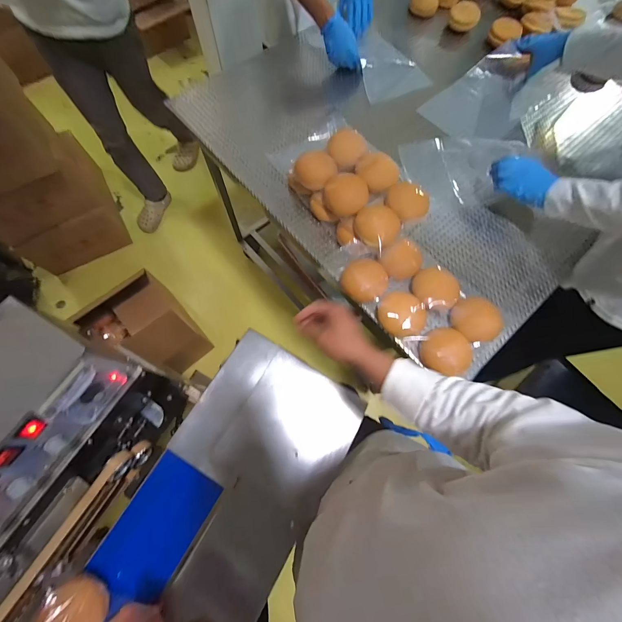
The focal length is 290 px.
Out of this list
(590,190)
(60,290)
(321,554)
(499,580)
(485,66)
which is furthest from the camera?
(60,290)

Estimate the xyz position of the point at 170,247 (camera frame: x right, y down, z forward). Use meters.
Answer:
(-0.810, -0.366, 1.667)

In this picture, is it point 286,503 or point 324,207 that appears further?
point 324,207

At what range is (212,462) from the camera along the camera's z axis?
0.563 meters

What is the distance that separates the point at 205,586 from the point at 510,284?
86.7 centimetres

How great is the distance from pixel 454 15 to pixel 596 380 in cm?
139.7

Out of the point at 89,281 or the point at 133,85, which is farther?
the point at 89,281

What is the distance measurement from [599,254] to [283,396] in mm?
733

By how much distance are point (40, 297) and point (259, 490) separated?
1622 millimetres

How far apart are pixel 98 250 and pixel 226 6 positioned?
1.315m

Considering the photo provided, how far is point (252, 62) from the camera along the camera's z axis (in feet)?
3.760

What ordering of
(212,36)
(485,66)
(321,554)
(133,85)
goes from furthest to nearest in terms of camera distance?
(212,36), (133,85), (485,66), (321,554)

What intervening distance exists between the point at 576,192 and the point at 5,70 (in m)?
1.824

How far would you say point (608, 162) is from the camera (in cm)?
77.7

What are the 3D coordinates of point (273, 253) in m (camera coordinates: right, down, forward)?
(-0.188, -0.289, 1.459)

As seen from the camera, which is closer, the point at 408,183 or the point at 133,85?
the point at 408,183

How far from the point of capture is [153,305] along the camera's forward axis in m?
1.302

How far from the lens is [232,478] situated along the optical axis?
0.558 m

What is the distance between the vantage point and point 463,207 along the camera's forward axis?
0.715 metres

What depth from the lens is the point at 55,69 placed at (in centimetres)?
99.4

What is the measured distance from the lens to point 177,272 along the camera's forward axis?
1.641 metres

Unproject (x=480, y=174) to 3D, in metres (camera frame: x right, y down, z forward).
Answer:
(0.433, -0.348, 0.738)

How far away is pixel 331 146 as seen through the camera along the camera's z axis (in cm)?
68.5
